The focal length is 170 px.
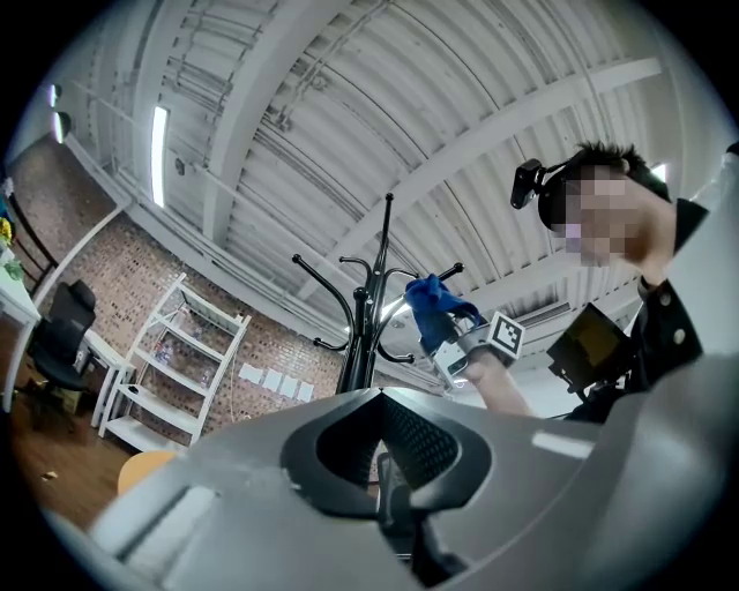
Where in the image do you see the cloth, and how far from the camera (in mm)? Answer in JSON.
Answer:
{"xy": [433, 306], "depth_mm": 303}

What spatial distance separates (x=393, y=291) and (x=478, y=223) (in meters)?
1.462

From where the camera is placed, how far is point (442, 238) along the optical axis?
179.9 cm

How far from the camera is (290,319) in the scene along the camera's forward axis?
2.791 meters

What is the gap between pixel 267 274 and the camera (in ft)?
8.948

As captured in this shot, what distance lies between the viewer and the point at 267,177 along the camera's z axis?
1477mm

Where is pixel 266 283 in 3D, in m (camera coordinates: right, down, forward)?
(-1.611, -0.260, 2.264)

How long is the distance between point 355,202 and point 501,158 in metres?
1.457

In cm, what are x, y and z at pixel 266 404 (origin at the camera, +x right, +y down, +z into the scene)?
(-160.4, 149.7, 203.9)

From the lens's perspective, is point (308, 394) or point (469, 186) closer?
point (469, 186)

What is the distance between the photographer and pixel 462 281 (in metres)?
2.199

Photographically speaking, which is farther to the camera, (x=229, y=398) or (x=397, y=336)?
(x=397, y=336)

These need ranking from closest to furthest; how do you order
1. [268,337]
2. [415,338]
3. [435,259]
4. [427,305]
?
[427,305], [435,259], [268,337], [415,338]

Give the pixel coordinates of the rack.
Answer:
[360,334]

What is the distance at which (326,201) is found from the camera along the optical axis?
166.9cm

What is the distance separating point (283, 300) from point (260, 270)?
815 mm

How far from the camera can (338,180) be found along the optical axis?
58.48 inches

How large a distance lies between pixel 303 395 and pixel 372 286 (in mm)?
2840

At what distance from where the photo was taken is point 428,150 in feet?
3.854
